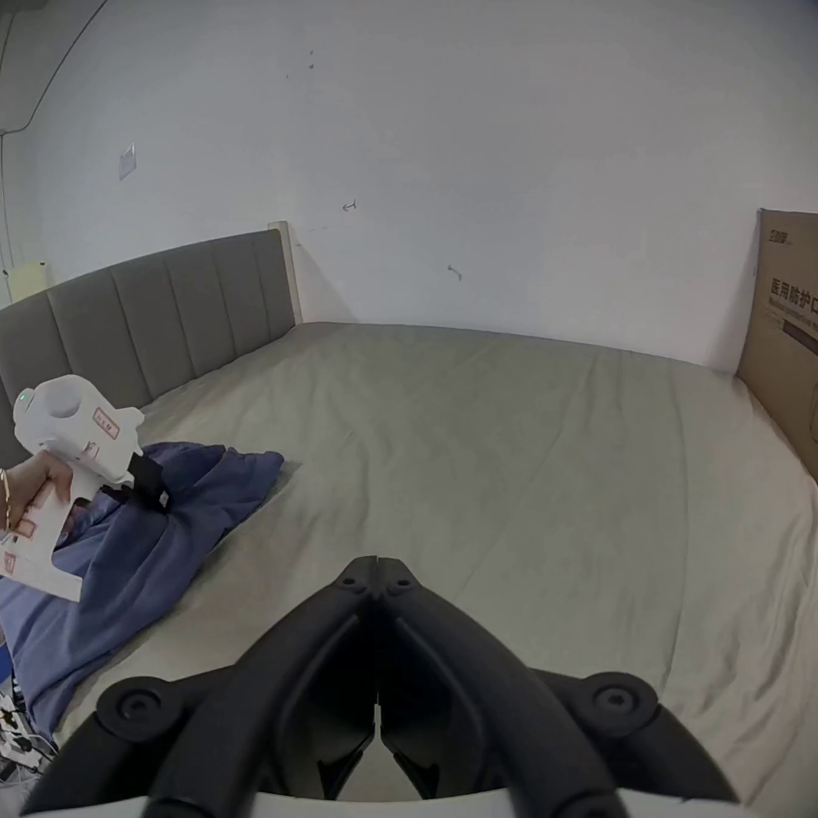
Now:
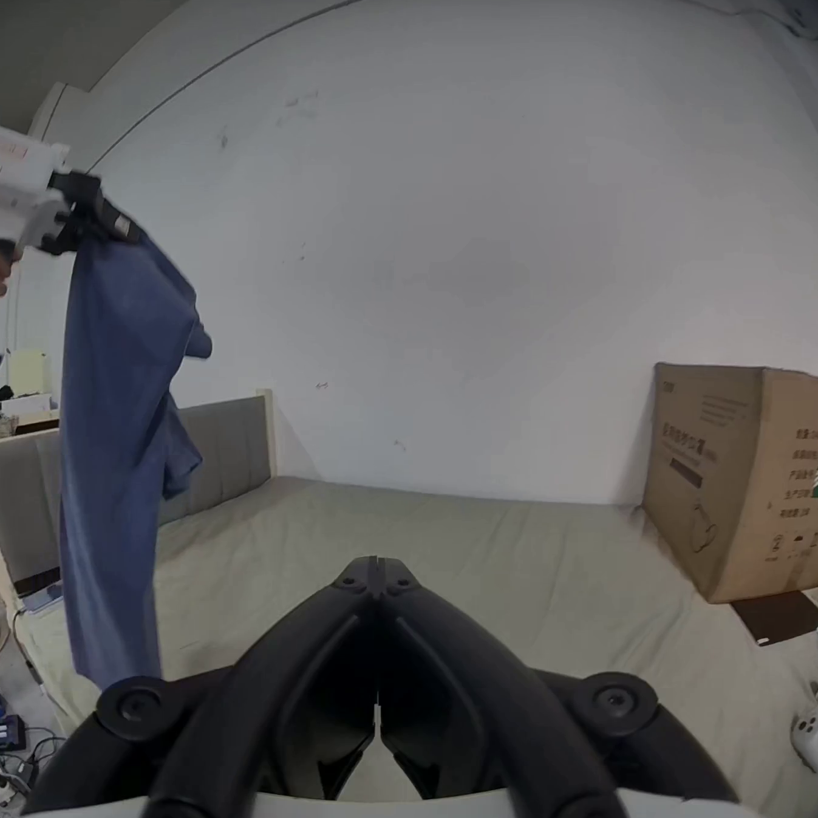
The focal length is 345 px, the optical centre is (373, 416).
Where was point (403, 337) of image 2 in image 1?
[453, 139]
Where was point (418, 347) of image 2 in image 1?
[473, 149]
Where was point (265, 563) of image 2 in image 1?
[285, 424]
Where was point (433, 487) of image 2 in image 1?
[498, 325]
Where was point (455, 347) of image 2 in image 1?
[522, 150]
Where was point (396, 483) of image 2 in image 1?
[451, 321]
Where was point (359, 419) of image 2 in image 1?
[401, 243]
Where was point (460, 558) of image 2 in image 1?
[556, 411]
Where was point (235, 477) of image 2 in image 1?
[250, 327]
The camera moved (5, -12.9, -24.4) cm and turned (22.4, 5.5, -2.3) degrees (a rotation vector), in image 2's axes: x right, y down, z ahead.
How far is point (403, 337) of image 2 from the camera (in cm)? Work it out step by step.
Match in image 1: (453, 139)
Lens distortion: too large to triangulate
Depth ≈ 124.5 cm
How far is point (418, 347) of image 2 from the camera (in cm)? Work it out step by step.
Match in image 1: (473, 149)
Lens distortion: too large to triangulate
Depth ≈ 123.0 cm
